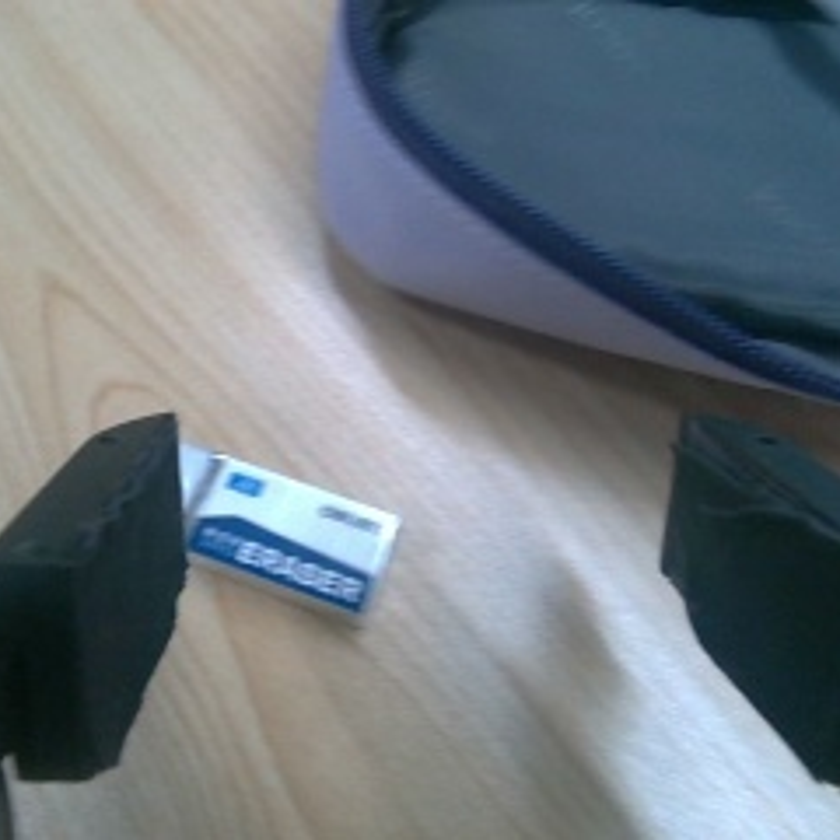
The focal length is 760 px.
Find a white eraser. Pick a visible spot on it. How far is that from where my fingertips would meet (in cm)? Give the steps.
Where the fingertips would meet: at (418, 477), depth ≈ 11.2 cm
White eraser: at (281, 533), depth ≈ 12.1 cm
Ahead = object depth - fingertip depth = 12.1 - 11.2 = 0.9 cm
Right of the fingertips ≈ -2.1 cm
Down from the fingertips ≈ 1.0 cm
Straight-line distance = sqrt(ahead^2 + right^2 + down^2) = sqrt(0.9^2 + (-2.1)^2 + 1.0^2) = 2.5 cm
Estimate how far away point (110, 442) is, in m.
0.09
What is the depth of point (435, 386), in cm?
14.5
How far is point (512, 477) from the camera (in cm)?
13.6
